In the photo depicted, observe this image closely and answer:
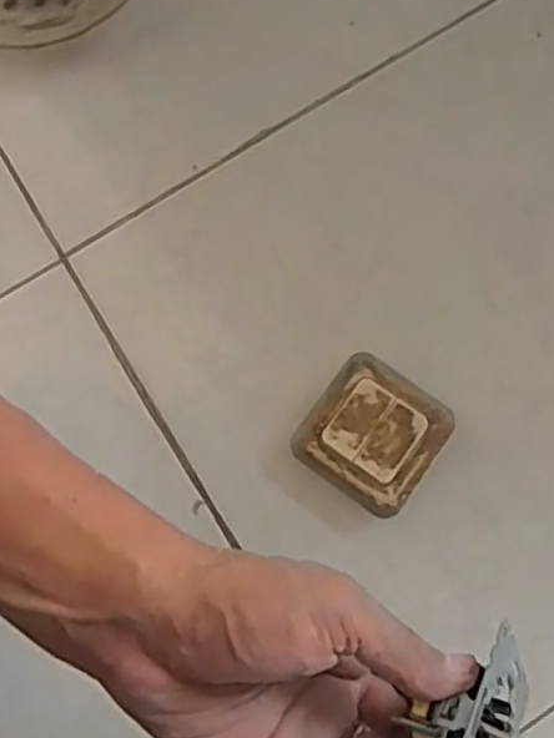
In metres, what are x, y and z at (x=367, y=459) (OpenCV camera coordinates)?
(0.054, 0.053, 0.461)

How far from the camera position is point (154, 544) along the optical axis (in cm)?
27.9

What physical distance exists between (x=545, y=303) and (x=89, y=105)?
0.343 meters

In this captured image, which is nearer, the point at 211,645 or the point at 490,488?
the point at 211,645

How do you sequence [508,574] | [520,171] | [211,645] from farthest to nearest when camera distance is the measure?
[520,171] → [508,574] → [211,645]

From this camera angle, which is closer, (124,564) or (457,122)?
(124,564)

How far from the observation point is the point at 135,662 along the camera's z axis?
27.2 centimetres

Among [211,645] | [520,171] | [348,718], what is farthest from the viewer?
[520,171]

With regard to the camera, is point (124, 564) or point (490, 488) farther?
point (490, 488)

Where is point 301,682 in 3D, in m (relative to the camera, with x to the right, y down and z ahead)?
(0.010, 0.121, 0.304)

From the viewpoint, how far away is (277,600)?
26.6 centimetres

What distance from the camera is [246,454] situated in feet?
1.631

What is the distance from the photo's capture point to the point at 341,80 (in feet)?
1.771

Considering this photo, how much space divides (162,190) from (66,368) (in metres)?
0.137

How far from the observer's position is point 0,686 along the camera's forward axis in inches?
19.47

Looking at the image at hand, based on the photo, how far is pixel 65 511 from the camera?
0.898 ft

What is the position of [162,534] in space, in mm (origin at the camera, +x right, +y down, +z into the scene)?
(-40, 58, 283)

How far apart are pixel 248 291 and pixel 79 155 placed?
15.6 centimetres

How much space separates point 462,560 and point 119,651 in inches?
9.96

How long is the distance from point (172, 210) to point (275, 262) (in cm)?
8.2

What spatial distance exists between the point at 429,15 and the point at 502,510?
34.9cm

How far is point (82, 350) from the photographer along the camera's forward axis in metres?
0.522

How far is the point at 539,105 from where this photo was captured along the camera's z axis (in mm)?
516
